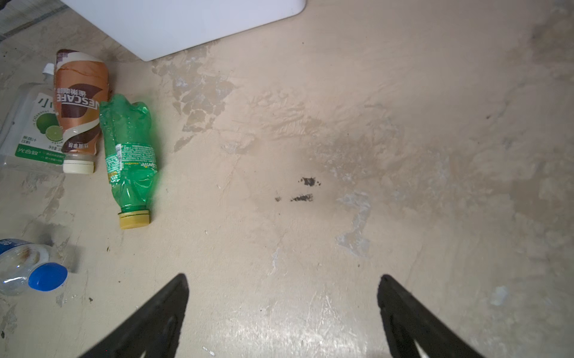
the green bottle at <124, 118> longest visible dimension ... 15.7 centimetres
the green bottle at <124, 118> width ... 6.1 centimetres
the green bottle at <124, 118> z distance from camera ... 25.1 centimetres
